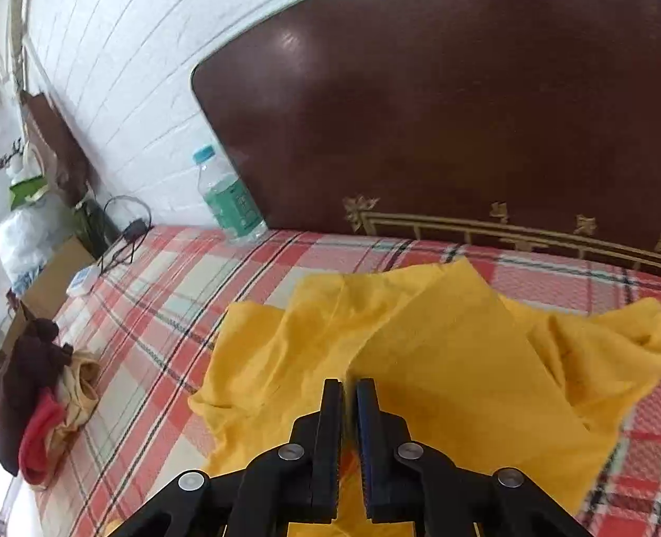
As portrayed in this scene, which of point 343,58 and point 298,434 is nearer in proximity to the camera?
point 298,434

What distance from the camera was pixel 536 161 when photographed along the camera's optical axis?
0.592 feet

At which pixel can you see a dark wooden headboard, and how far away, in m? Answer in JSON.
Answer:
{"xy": [451, 120], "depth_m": 0.201}

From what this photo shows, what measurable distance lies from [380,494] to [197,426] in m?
0.235

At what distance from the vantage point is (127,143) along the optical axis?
1.705ft

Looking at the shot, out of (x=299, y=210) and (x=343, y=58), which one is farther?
(x=299, y=210)

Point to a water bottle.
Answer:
(228, 199)

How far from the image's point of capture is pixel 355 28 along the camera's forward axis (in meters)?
0.187

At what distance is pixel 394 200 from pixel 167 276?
1.237ft

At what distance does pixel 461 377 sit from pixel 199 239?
487 mm

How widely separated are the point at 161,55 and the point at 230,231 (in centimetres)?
27.5

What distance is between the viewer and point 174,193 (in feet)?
1.831

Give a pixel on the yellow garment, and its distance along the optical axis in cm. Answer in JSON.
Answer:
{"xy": [451, 355], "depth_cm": 13.1}

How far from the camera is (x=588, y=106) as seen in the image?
0.427ft

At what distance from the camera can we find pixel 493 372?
13.0 centimetres

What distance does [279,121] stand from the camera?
292 mm

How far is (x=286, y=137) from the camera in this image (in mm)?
302

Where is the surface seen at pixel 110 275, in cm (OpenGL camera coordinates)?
(-52.3, -0.3, -63.8)

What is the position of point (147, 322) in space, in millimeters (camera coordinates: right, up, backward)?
(-261, -71, -401)

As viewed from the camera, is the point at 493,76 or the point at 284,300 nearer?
the point at 493,76
